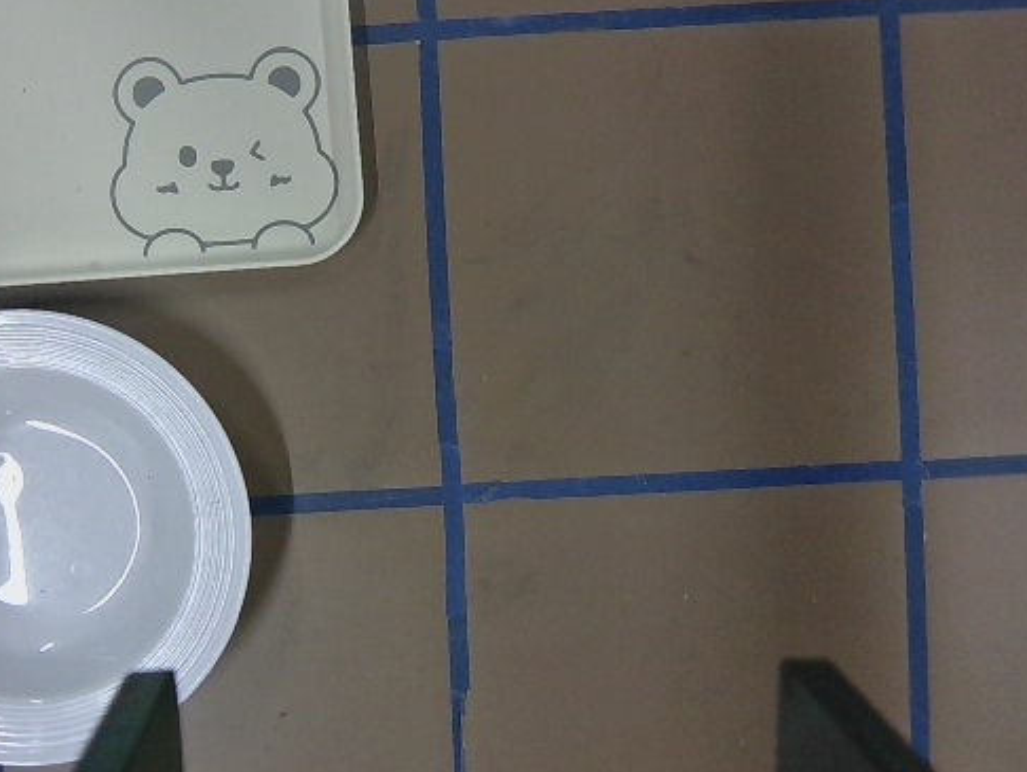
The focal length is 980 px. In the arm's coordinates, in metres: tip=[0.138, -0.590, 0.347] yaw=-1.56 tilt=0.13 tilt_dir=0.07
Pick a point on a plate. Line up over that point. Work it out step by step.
Plate: at (22, 536)
Spot straight below the gripper: (432, 472)
Offset right in the image ~ -0.211 m
Offset up in the image ~ -0.028 m
Image right, in the arm's axes = (cos(yaw), sin(yaw)) = (cos(-1.56), sin(-1.56)) = (0.011, -1.000)
Image up, in the arm's axes = (-sin(yaw), cos(yaw)) = (1.000, 0.011)
Move = offset right * image right + offset up * image up = -0.211 * (0.011, -1.000) + (-0.028) * (1.000, 0.011) = (-0.030, 0.211) m
Goal = tip + move = (0.138, -0.590) + (-0.030, 0.211) = (0.108, -0.379) m
Length of the move = sqrt((-0.030)**2 + 0.211**2) = 0.213 m
Already lined up (within 0.02 m)? 0.213 >= 0.02, so no
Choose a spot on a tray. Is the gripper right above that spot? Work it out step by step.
Tray: at (17, 60)
Spot straight below the gripper: (432, 472)
Offset right in the image ~ -0.207 m
Offset up in the image ~ 0.215 m
Image right, in the arm's axes = (cos(yaw), sin(yaw)) = (cos(-1.56), sin(-1.56)) = (0.011, -1.000)
Image up, in the arm's axes = (-sin(yaw), cos(yaw)) = (1.000, 0.011)
Move = offset right * image right + offset up * image up = -0.207 * (0.011, -1.000) + 0.215 * (1.000, 0.011) = (0.213, 0.209) m
Goal = tip + move = (0.138, -0.590) + (0.213, 0.209) = (0.351, -0.381) m
Length of the move = sqrt(0.213**2 + 0.209**2) = 0.298 m
Lined up (within 0.02 m)? 0.298 >= 0.02, so no
